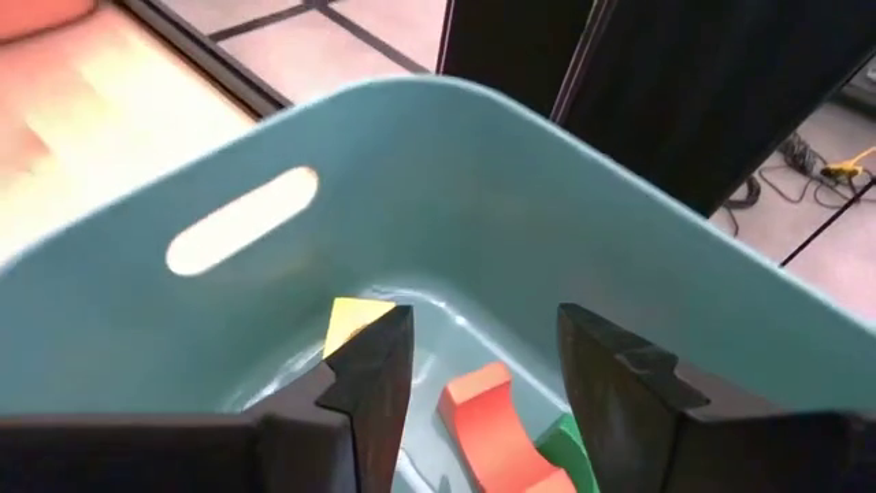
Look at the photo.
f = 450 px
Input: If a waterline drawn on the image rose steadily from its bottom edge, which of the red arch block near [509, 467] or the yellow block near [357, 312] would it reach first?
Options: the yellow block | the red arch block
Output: the red arch block
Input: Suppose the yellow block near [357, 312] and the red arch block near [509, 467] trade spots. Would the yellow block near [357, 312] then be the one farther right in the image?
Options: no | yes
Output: yes
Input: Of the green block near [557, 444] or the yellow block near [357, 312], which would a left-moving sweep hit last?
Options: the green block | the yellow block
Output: the yellow block
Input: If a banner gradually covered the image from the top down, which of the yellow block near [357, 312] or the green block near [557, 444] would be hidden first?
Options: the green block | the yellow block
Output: the yellow block
